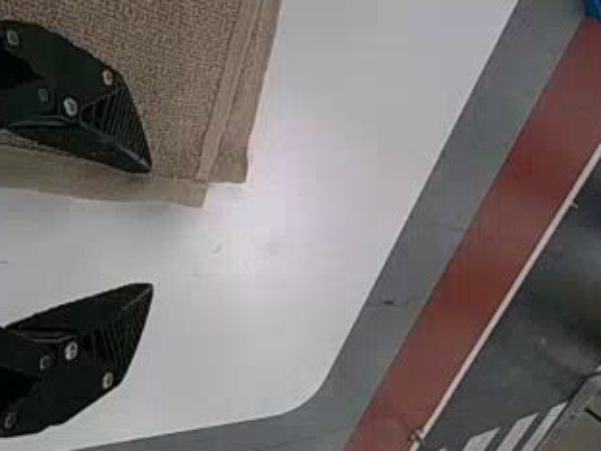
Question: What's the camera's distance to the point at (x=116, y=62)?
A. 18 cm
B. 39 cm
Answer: A. 18 cm

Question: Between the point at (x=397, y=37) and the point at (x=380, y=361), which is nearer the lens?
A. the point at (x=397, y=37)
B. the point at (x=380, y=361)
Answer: A. the point at (x=397, y=37)

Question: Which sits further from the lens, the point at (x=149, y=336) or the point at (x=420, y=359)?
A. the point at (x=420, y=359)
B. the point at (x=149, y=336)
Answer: A. the point at (x=420, y=359)

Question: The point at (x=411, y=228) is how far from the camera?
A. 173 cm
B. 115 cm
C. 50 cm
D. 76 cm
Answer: A. 173 cm

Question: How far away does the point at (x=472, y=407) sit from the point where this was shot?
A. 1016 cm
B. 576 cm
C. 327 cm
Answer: C. 327 cm

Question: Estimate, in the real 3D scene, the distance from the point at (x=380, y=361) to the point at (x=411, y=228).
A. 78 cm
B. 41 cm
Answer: A. 78 cm

